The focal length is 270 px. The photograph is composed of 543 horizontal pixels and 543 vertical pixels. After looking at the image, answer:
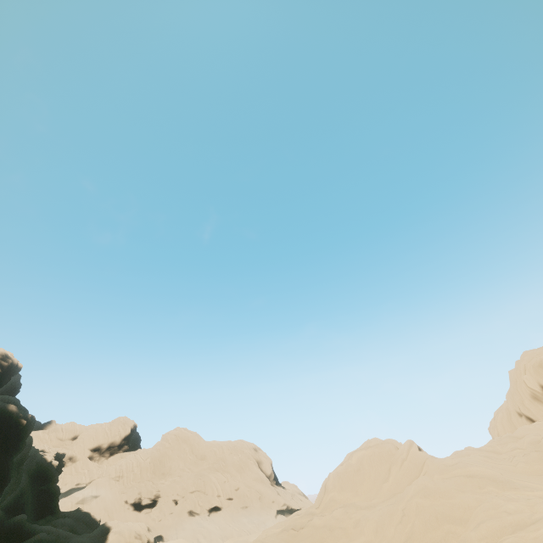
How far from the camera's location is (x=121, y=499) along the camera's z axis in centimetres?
6291

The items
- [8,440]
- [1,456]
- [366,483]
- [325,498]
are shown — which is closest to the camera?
[366,483]

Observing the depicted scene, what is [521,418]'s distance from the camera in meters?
26.7

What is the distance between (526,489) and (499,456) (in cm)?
769

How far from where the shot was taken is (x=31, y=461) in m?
40.0

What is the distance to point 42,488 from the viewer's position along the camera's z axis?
42.7 meters

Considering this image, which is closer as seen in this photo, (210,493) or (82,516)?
(82,516)

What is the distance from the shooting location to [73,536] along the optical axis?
3206 centimetres

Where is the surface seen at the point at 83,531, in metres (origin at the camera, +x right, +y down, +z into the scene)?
(-25.57, 35.38, 36.94)

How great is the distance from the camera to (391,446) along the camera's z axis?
66.6 ft

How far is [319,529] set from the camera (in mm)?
18469

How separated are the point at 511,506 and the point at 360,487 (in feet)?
38.5

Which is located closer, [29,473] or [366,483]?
[366,483]

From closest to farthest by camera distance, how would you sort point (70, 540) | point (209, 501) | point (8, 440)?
1. point (8, 440)
2. point (70, 540)
3. point (209, 501)

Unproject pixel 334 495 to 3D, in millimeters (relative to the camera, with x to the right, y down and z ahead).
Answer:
(4867, 17280, 20906)

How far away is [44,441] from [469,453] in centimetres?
10711

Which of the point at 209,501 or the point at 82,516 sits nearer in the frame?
the point at 82,516

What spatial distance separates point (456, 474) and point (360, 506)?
702cm

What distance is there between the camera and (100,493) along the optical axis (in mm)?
63812

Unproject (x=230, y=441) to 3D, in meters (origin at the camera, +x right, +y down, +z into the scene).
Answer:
(-11.66, 48.21, 76.94)

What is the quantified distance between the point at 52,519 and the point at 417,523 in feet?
171

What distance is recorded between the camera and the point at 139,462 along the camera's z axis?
7350 cm

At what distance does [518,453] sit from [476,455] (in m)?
2.48
